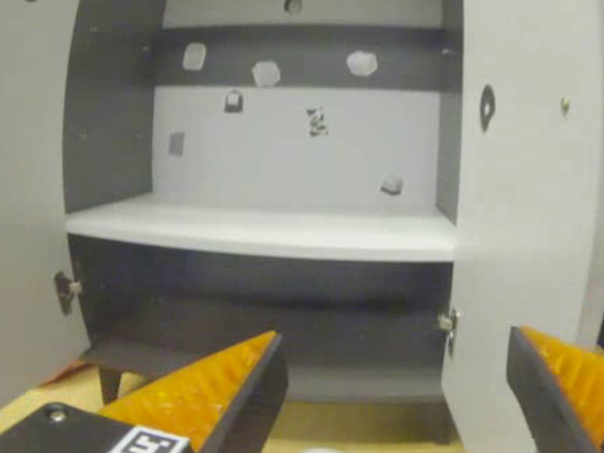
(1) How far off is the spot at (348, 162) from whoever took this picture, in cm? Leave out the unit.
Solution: 68.7
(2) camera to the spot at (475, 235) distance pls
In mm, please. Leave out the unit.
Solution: 344
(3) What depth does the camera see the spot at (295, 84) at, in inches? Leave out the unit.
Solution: 26.2
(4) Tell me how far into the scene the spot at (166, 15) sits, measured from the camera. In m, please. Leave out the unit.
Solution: 0.665
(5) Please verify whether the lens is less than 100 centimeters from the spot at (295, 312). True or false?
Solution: true
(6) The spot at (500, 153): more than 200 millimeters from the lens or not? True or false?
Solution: true
